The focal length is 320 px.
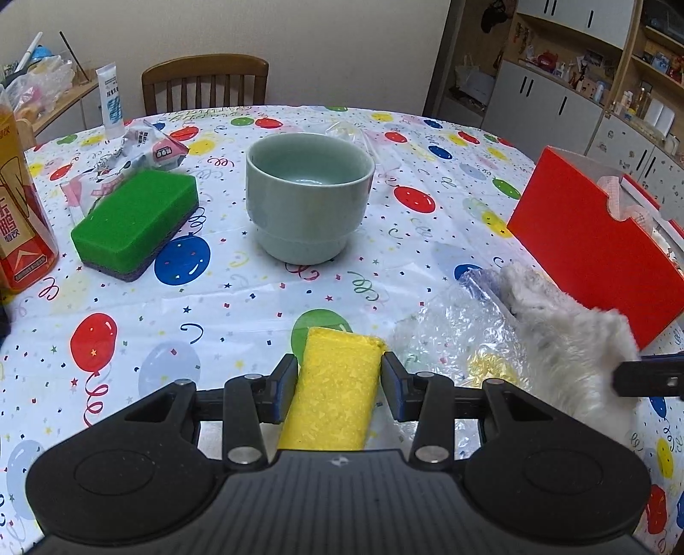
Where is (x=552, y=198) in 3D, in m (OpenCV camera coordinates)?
(0.212, -0.086, 0.259)

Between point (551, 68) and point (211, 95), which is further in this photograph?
point (551, 68)

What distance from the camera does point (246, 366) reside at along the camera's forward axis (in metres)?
0.174

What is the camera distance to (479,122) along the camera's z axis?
2314 millimetres

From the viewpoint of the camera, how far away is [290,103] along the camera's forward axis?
107.7cm

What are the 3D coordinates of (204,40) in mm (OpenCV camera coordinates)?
(-457, -832, 782)

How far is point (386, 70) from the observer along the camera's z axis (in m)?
1.073

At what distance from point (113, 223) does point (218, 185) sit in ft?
0.404

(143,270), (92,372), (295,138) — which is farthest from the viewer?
(295,138)

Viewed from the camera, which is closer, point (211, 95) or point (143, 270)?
point (143, 270)

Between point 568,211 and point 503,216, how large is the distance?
10.3cm

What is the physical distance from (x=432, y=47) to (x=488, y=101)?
1.501m

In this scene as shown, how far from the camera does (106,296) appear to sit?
0.615 ft

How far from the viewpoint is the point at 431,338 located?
20.4 cm

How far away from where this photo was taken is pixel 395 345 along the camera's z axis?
0.198 meters

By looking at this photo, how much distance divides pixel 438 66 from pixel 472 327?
322.7cm

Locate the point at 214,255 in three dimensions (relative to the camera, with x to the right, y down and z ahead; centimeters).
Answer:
(-9.4, -2.2, 23.0)

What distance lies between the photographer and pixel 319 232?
203 millimetres

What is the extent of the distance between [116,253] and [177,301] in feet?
0.186

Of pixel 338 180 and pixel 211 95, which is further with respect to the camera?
pixel 211 95

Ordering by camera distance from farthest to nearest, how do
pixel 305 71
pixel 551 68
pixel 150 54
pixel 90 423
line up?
1. pixel 551 68
2. pixel 305 71
3. pixel 150 54
4. pixel 90 423

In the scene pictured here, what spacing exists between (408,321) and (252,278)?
112mm

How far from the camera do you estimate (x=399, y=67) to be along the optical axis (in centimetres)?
107.4
